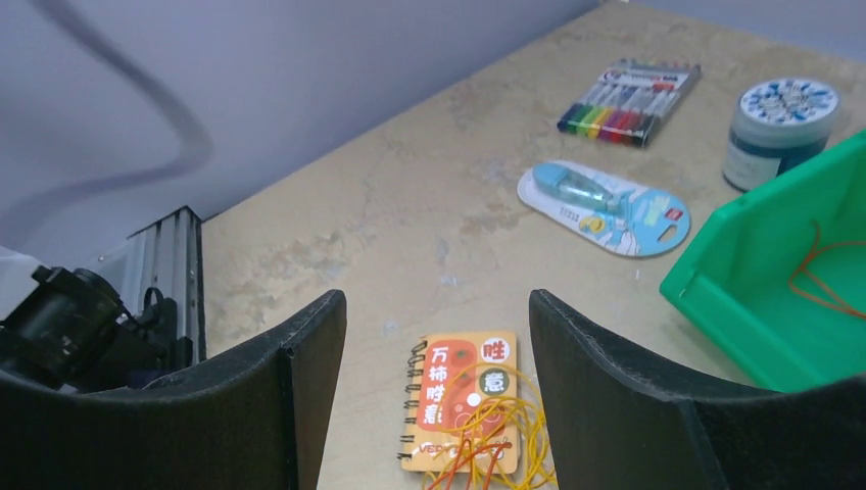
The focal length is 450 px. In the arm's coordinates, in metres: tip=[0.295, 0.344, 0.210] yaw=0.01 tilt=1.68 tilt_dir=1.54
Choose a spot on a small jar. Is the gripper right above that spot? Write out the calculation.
Small jar: at (785, 111)
Going straight down, the gripper lands at: (531, 482)
Error right in the image ≈ 0.231 m
Error up in the image ≈ 0.204 m
Image right, in the arm's axes = (cos(yaw), sin(yaw)) = (cos(0.01), sin(0.01)) = (1.000, 0.010)
Image up, in the arm's axes = (-sin(yaw), cos(yaw)) = (-0.010, 1.000)
Move = error right × image right + error up × image up = 0.231 × (1.000, 0.010) + 0.204 × (-0.010, 1.000) = (0.229, 0.206) m
Target = tip + move = (0.295, 0.344) + (0.229, 0.206) = (0.524, 0.550) m
Length of the move = √(0.229² + 0.206²) = 0.308 m
Lined up (within 0.02 m)? 0.308 ≥ 0.02, so no
